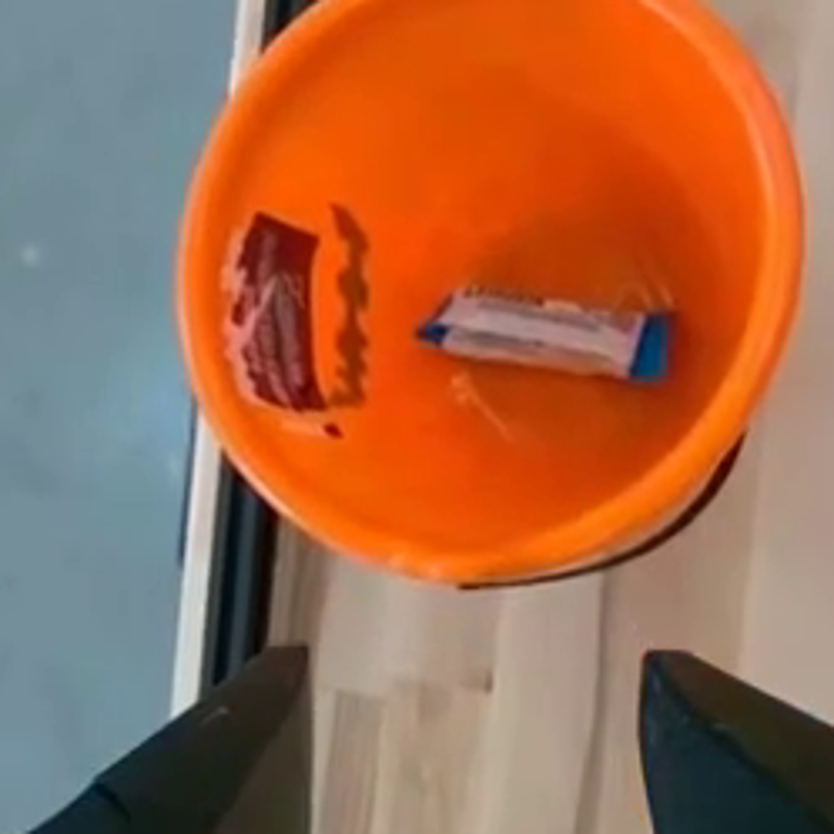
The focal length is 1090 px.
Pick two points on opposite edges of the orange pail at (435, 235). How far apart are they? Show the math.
True span ≈ 16.5 cm
Endpoints: (209, 148), (772, 365)
Span in the image = sqrt((772 - 209)^2 + (365 - 148)^2) = 603 px
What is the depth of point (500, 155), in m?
0.36
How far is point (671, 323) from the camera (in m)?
0.38
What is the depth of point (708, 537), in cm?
38.8
